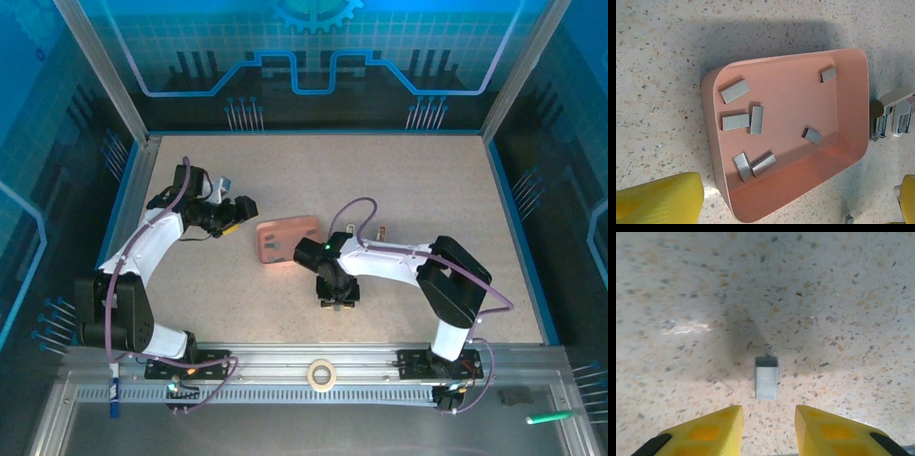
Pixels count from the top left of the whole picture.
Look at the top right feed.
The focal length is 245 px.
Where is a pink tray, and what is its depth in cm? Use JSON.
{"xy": [847, 60], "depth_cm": 28.6}
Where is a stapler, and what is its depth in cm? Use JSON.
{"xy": [897, 114], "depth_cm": 41.1}
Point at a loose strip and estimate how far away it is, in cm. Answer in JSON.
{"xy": [849, 223], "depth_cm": 35.5}
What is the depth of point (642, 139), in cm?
17.6
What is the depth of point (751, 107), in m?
0.228
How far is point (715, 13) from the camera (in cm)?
20.1
